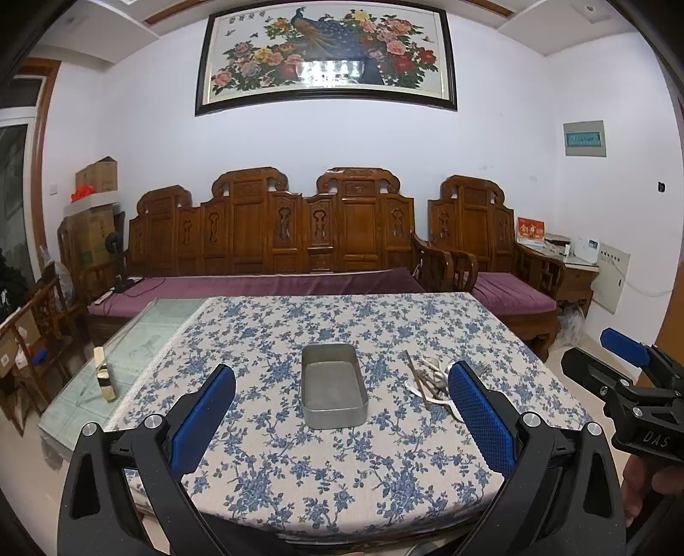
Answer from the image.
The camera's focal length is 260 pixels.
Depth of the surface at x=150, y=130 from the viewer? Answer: 1.32 metres
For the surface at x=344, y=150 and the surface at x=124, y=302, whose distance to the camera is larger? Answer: The surface at x=344, y=150
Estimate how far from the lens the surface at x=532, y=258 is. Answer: 1.40 metres
